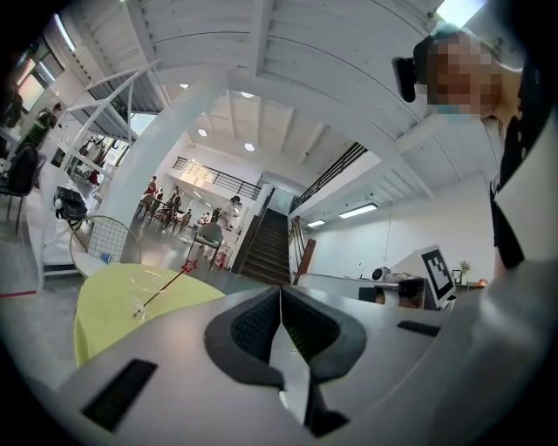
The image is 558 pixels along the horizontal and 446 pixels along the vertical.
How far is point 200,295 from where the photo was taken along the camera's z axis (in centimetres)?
50.9

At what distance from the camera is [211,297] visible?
0.538 meters

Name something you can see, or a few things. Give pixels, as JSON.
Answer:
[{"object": "cup", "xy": [146, 293]}, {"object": "star stick", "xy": [168, 285]}]

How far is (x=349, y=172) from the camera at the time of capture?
2343 mm

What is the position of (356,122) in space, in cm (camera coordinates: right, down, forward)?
(92.5, -121.4, 123.7)

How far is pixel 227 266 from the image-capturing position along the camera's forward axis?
8.258ft

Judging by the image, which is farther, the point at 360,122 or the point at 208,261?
the point at 208,261

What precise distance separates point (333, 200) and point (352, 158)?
1.118 metres

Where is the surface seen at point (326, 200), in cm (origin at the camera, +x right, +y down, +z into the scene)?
(119.4, -55.5, 322.9)

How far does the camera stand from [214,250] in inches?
105.31

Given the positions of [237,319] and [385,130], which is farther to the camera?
[385,130]

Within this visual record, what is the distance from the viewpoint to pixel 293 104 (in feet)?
4.080

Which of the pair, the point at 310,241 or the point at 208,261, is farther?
the point at 310,241

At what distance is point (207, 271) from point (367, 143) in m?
3.054

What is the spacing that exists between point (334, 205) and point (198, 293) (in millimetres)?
3830

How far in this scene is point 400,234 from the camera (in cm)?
203.1

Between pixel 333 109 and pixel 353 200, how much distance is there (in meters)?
2.387

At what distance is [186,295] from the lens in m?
0.450
